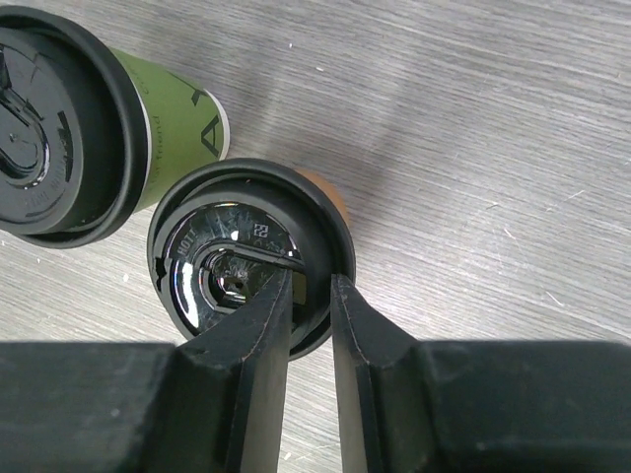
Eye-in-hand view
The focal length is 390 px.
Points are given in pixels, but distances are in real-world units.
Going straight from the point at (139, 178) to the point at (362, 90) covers 13.2 cm.
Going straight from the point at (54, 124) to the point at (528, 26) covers 21.6 cm.
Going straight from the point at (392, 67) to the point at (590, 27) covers 9.5 cm.
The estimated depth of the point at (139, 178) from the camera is 14.7 cm.
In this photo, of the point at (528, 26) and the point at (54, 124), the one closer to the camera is the point at (54, 124).
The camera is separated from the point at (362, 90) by 21.8 cm.
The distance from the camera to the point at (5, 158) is 14.2 cm.
